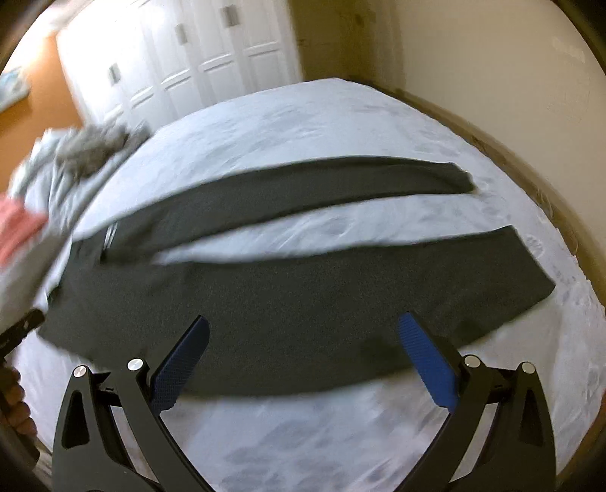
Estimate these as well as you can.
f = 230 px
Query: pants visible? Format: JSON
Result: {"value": true}
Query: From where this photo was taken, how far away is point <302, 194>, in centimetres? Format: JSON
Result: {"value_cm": 32.0}
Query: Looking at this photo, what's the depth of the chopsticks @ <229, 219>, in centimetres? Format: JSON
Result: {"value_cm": null}
